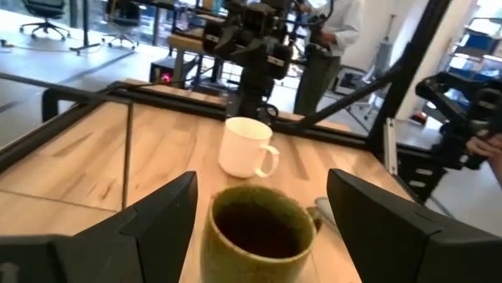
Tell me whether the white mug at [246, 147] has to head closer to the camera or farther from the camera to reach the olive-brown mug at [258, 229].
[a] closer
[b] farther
[a] closer
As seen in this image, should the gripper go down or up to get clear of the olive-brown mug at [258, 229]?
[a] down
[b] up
[b] up
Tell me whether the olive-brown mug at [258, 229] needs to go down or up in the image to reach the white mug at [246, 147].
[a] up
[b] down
[a] up
